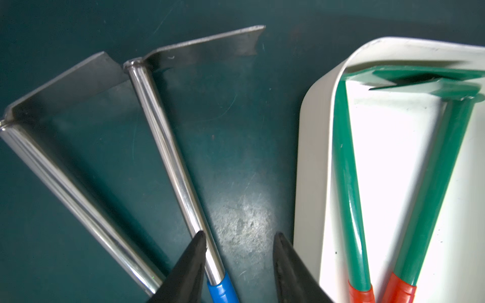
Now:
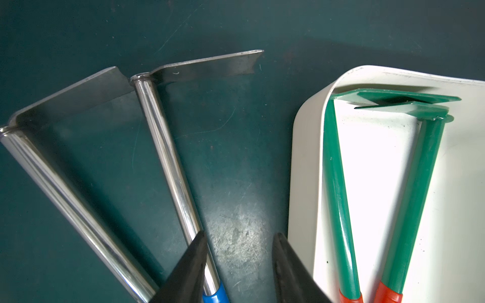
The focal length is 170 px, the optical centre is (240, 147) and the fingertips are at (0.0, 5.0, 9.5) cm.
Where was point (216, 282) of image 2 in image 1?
[220, 272]
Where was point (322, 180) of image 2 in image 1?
[332, 169]
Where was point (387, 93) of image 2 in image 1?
[408, 71]
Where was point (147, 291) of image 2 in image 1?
[154, 280]
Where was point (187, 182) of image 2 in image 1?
[189, 173]
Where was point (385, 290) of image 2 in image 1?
[397, 281]
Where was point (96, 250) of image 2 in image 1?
[102, 242]
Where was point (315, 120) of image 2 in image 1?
[324, 104]
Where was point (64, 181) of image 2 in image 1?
[66, 175]
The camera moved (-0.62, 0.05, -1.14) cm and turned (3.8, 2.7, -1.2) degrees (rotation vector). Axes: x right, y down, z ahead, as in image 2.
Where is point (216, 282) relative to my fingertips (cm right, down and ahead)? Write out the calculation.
Same point in image 1: (220, 272)
Lens distortion: small
Without the rotation = (220, 272) rotated by (-3.8, -2.7, 1.2) degrees = (208, 291)
Disparity in y = 291 - 282 = 9 px, too small to triangulate
Depth ~ 19.5 cm
Right of the camera ~ -2.7 cm
Down from the camera ~ 14.6 cm
Offset = (right, down, depth) - fingertips = (-2.7, 14.6, 19.5) - (0.0, 5.0, 9.5) = (-2.7, 9.6, 10.0) cm
Between the fingers? no
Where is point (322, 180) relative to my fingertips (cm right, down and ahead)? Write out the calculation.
Same point in image 1: (332, 169)
Lens distortion: small
Without the rotation = (332, 169) rotated by (-3.8, -2.7, 1.2) degrees = (322, 182)
Disparity in y = 182 - 180 = 2 px, too small to triangulate
Depth ~ 20.8 cm
Right of the camera ~ 10.2 cm
Down from the camera ~ 3.8 cm
Offset = (right, down, depth) - fingertips = (10.2, 3.8, 20.8) - (0.0, 5.0, 9.5) = (10.2, -1.2, 11.3) cm
Between the fingers? no
